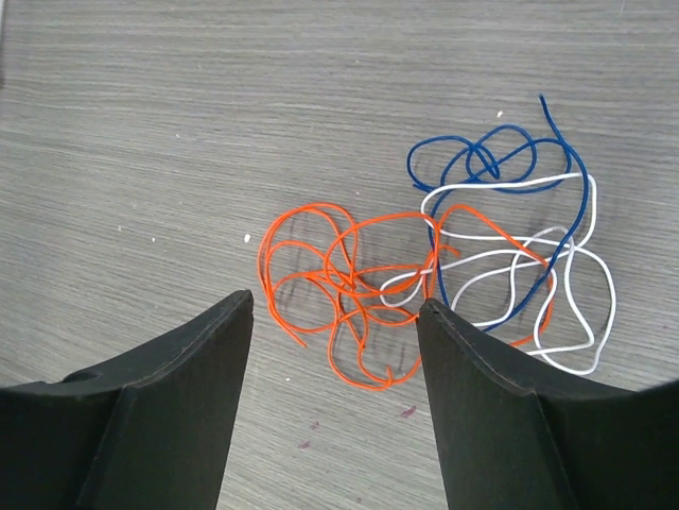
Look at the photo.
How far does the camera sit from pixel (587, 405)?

48 millimetres

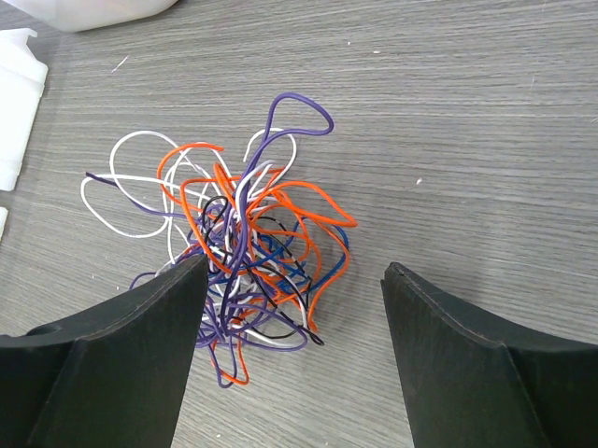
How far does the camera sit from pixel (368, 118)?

226 millimetres

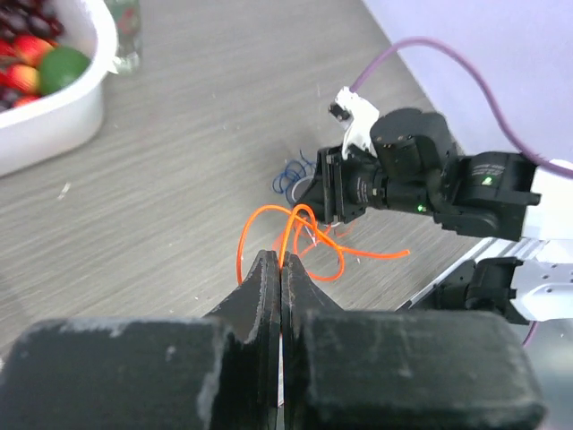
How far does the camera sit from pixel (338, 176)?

435 millimetres

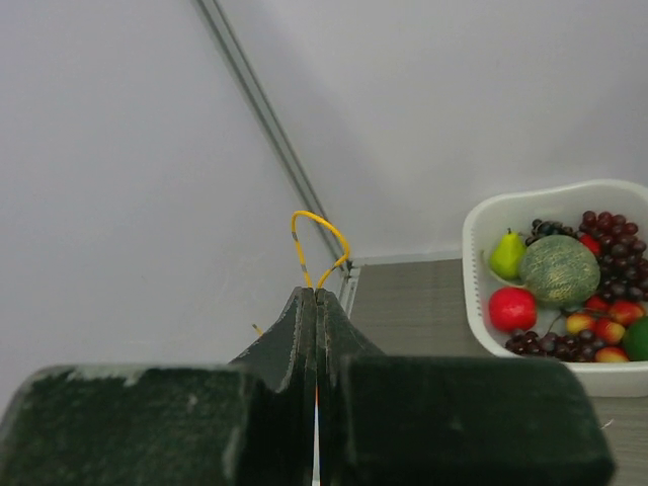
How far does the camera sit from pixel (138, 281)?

464 millimetres

